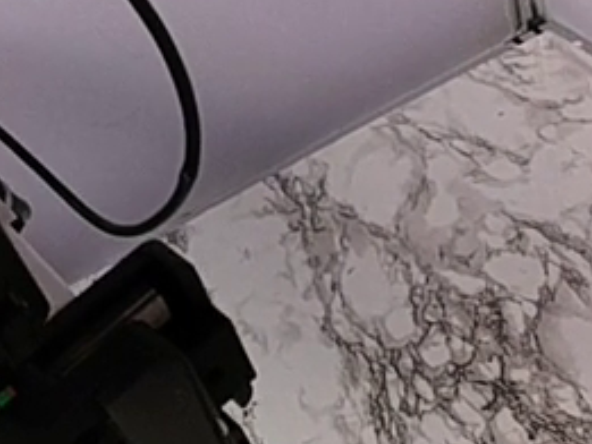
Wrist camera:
Give me the direct distance from point [214, 57] to point [168, 386].
A. 65 centimetres B. 104 centimetres C. 168 centimetres
A
Give me the direct distance from point [105, 127] to point [119, 318].
A. 136 centimetres B. 203 centimetres C. 91 centimetres D. 61 centimetres
D
Give me the direct distance from point [577, 137] to point [268, 399].
A. 72 centimetres B. 10 centimetres C. 20 centimetres D. 38 centimetres
D
